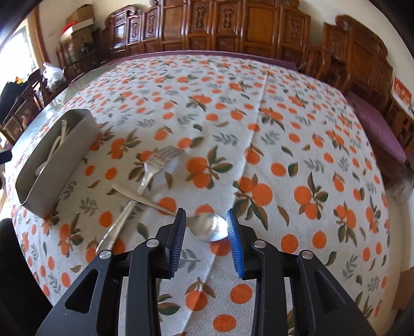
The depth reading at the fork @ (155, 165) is 18cm.
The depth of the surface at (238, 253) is 8cm.
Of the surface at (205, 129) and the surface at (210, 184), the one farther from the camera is the surface at (205, 129).
